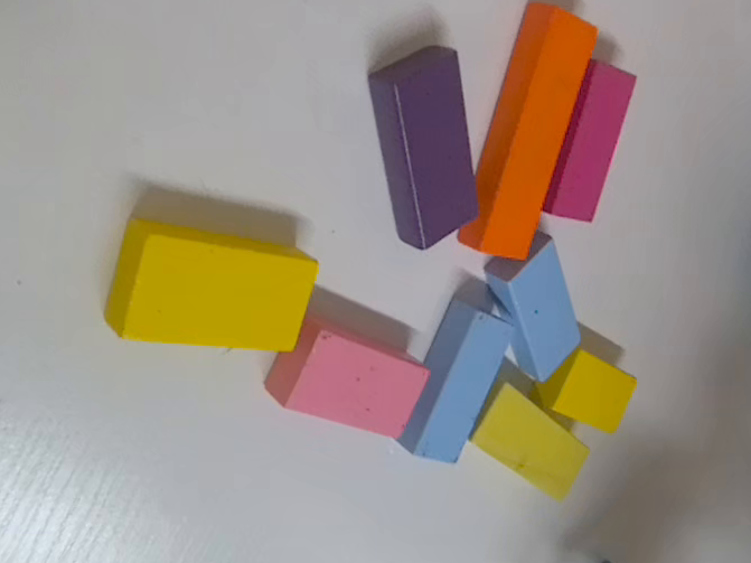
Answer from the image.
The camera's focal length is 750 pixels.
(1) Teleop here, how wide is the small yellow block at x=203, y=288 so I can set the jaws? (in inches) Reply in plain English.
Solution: Edge to edge, the small yellow block at x=203, y=288 spans 1.2 inches.
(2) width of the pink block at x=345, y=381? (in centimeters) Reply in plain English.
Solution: The width of the pink block at x=345, y=381 is 2.9 centimeters.
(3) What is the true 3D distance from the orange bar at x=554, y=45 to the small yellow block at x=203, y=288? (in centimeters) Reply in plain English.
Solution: The actual distance between the orange bar at x=554, y=45 and the small yellow block at x=203, y=288 is close to 15.4 centimeters.
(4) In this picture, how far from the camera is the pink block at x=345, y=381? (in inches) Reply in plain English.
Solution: Seen from the camera, the pink block at x=345, y=381 lies at a depth of 10.3 inches.
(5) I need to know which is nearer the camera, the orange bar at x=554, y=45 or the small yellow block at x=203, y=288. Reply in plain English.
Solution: Between the orange bar at x=554, y=45 and the small yellow block at x=203, y=288, the one closer to the camera is the small yellow block.
